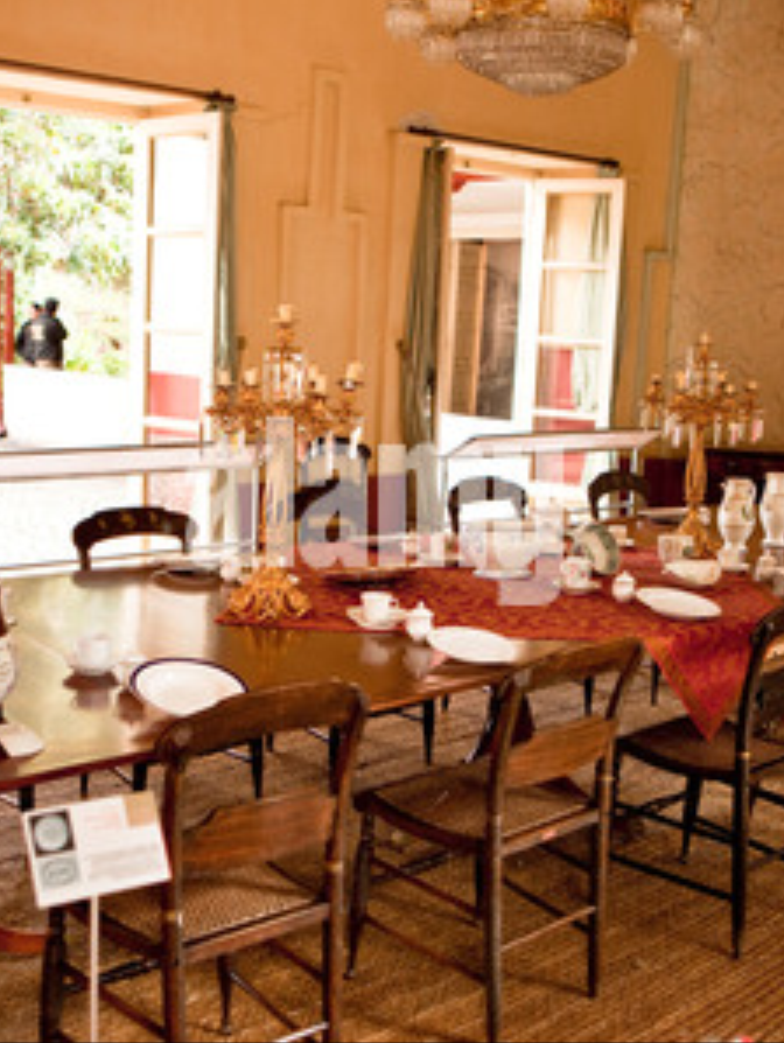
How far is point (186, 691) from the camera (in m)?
2.594
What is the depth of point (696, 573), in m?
3.737
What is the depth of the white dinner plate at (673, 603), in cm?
342.5
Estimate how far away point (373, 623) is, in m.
3.129
